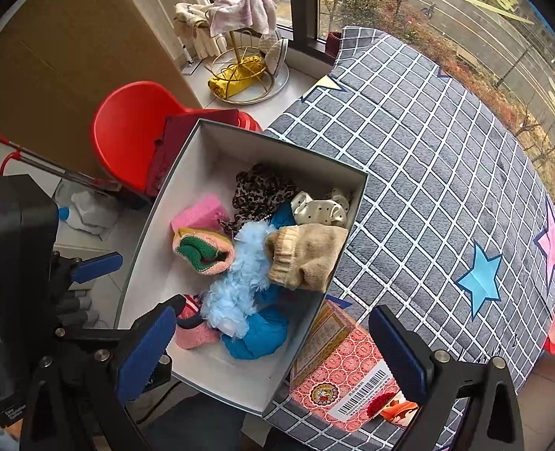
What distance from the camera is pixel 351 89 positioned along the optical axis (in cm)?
34.3

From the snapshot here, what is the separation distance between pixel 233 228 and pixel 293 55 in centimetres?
104.0

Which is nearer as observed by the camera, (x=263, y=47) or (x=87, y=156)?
(x=87, y=156)

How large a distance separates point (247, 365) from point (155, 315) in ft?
0.809

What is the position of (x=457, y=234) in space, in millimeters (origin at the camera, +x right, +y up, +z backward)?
(288, -10, -292)

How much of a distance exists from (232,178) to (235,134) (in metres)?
0.085

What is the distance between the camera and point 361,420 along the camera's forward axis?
0.442ft

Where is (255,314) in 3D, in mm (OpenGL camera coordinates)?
(-24, -98, -243)

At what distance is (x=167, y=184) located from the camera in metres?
0.238

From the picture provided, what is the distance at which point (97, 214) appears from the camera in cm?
82.2

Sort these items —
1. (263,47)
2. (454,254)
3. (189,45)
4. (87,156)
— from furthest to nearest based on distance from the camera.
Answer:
(189,45)
(263,47)
(87,156)
(454,254)

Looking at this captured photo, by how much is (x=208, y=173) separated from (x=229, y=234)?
10.4cm

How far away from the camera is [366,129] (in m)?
0.332

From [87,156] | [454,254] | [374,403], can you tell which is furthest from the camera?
[87,156]

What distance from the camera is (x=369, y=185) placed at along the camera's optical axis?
1.034 feet

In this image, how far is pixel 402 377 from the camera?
68mm

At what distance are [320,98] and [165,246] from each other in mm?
330

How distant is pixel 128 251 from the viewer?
0.911m

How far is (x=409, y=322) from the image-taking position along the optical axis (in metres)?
0.279

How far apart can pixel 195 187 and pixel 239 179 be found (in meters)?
0.063

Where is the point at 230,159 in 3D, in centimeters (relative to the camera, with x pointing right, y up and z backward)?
(-7.0, 9.9, -33.5)

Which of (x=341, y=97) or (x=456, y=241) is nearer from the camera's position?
(x=456, y=241)

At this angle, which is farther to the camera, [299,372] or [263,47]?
[263,47]
